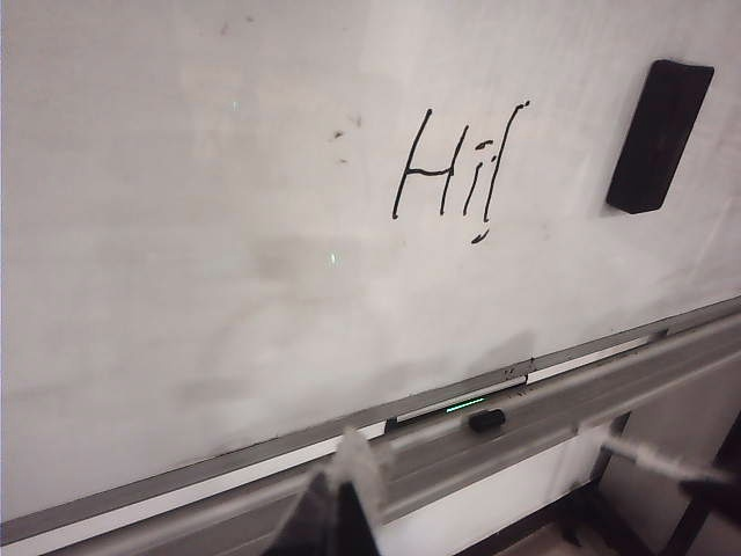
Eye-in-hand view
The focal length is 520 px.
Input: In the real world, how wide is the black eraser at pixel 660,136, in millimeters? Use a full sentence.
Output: The estimated width of the black eraser at pixel 660,136 is 54 millimeters.
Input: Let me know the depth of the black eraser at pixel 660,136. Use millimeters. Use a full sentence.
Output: The z-distance from the camera to the black eraser at pixel 660,136 is 444 millimeters.
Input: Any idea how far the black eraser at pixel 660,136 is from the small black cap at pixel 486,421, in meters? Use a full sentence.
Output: In the real scene, the black eraser at pixel 660,136 and the small black cap at pixel 486,421 are separated by 0.294 meters, point to point.
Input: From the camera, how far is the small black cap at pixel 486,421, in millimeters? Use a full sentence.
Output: The z-distance from the camera to the small black cap at pixel 486,421 is 502 millimeters.
